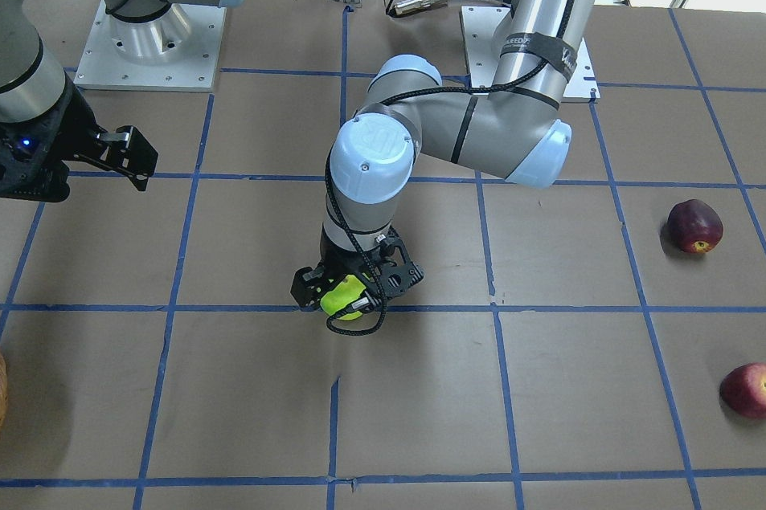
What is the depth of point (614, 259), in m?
0.915
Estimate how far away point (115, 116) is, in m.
1.018
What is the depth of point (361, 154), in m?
0.507
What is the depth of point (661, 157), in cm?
103.2
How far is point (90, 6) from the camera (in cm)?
114.8
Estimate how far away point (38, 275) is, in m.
0.857
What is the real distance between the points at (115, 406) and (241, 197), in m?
0.367
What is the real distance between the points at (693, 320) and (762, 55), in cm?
66.4
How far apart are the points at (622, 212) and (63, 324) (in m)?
0.908
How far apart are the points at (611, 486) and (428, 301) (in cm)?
34.9
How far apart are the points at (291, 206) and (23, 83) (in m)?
0.517
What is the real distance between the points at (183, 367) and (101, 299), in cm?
17.2
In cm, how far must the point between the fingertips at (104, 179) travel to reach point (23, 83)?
21.5
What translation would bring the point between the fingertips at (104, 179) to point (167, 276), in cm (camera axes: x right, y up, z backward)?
-1.1, -13.3, -21.9
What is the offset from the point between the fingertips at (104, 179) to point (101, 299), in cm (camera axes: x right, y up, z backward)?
-10.0, -16.4, -19.4
